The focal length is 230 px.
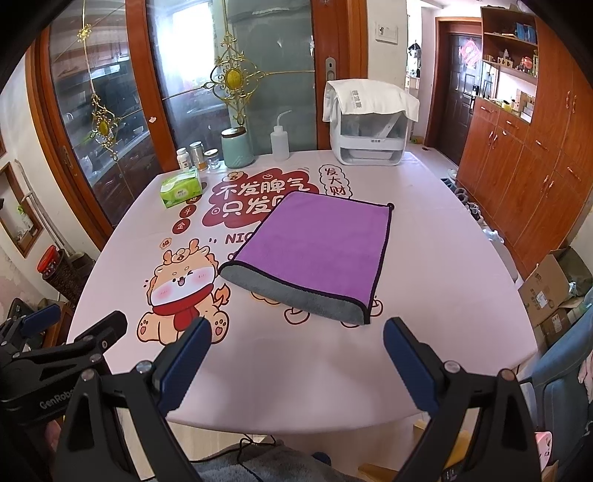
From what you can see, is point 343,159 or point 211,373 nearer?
point 211,373

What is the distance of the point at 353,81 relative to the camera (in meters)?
0.54

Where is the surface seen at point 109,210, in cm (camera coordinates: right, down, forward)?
(-115.7, -27.4, 102.1)

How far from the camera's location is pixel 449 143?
2.39 meters

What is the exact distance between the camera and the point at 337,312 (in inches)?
14.39

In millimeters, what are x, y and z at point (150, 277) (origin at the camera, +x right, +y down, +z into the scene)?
(-348, 54, 454)

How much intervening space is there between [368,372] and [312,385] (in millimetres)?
90

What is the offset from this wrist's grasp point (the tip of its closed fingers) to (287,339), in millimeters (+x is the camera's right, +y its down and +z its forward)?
(-18, 102, 224)

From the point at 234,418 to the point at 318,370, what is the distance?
15.3 cm

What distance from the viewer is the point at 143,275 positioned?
45.9 cm

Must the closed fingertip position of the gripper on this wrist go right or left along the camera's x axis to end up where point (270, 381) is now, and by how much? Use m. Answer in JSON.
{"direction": "left", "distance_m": 0.042}

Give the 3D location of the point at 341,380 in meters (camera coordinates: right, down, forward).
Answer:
(0.067, 0.190, 0.301)

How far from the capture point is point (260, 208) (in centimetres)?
58.9

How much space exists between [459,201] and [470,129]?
1815 millimetres

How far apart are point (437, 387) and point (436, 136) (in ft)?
12.26

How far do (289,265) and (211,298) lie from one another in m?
0.17

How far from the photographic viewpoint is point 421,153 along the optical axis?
101.44 inches

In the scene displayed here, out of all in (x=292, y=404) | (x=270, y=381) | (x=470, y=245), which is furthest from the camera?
(x=470, y=245)

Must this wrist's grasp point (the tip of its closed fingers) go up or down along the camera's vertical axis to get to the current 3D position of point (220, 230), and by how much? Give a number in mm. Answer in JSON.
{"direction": "up", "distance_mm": 98}

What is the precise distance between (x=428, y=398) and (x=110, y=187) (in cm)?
145.2

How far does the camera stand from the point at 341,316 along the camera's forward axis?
36.2cm

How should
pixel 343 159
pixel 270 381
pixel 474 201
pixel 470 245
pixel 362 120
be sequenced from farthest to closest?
pixel 474 201 > pixel 343 159 > pixel 362 120 > pixel 470 245 > pixel 270 381

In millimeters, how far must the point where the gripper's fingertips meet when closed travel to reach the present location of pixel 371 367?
256

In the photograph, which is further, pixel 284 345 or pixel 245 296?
pixel 245 296

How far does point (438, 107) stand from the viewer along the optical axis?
225.0cm

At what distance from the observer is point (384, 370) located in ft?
1.00

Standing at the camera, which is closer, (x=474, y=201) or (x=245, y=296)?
(x=245, y=296)
